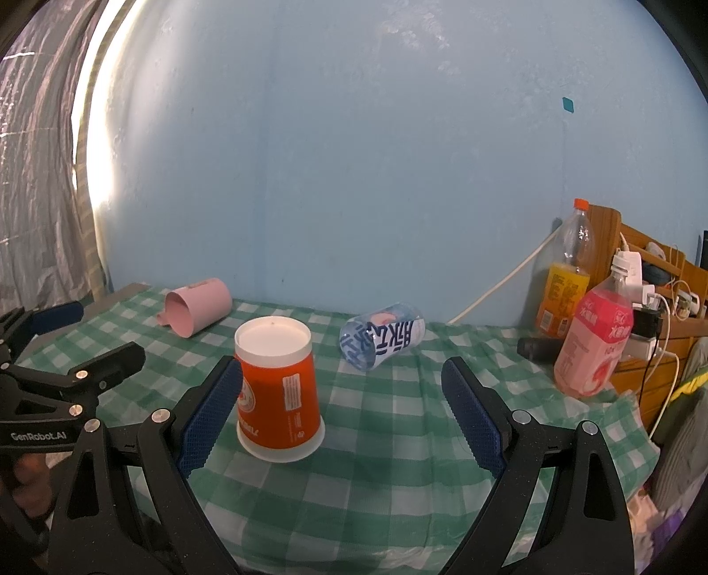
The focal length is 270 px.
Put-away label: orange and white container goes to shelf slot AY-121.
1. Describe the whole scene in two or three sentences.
A table covered with a green and white checked cloth stands in front of a pale blue wall, with a pink cup lying on its side, an orange and white container and several plastic bottles on it. Black gripper fingers with dark blue pads reach in from the bottom and left edges. On the right there is wooden furniture with cables and plugs, and a shiny silvery sheet hangs on the left.
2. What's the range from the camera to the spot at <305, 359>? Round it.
approx. 8 inches
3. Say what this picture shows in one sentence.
The picture shows black gripper fingers over a table with a green checked cloth that holds a cup, an orange and white container and some plastic bottles.
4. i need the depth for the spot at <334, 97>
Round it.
approx. 15 inches
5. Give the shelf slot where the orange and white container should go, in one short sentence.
It should go to shelf slot AY-121.
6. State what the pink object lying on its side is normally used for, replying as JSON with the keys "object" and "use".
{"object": "pink cup", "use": "holding drinks"}
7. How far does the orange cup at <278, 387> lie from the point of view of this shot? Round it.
approx. 7 inches
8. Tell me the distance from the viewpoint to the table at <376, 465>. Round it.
approx. 8 inches
